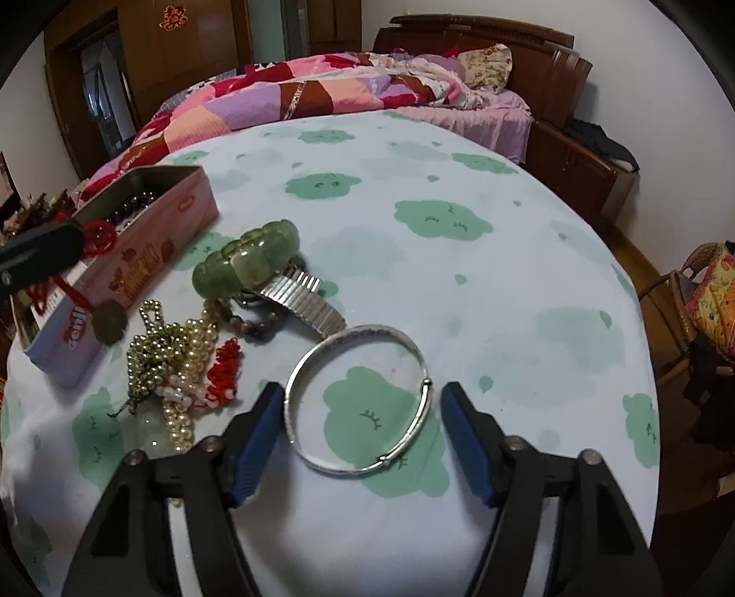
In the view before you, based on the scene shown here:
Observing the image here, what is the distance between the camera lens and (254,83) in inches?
32.27

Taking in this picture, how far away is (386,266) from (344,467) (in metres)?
0.112

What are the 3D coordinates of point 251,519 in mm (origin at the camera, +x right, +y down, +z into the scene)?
(-46, 87, 80)

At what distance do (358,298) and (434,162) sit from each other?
7.01 inches

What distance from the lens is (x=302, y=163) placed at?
10.12 inches

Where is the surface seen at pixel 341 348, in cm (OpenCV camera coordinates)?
(-1.3, 2.4, 13.4)

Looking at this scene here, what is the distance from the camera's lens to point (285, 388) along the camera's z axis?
114mm

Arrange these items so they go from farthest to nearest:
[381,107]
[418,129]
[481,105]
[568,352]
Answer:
[481,105]
[381,107]
[418,129]
[568,352]

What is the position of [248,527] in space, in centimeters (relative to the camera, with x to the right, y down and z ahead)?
(-4.7, 9.0, 7.8)

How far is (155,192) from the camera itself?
230 mm

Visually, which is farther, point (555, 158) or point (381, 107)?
point (555, 158)

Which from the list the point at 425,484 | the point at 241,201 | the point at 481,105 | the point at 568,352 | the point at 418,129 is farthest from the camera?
the point at 481,105

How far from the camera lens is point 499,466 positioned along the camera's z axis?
0.212 ft

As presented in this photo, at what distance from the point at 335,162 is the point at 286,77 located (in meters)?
1.034

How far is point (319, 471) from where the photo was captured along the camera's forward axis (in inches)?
3.80

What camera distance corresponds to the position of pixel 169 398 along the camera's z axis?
0.334 feet

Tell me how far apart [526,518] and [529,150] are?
160.9cm

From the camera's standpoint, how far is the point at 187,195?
17.5 centimetres

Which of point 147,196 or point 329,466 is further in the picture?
point 147,196

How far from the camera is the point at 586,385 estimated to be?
10.8 centimetres

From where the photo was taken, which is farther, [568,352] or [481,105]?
[481,105]

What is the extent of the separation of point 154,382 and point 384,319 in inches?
4.68

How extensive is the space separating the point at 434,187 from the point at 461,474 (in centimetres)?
20.8
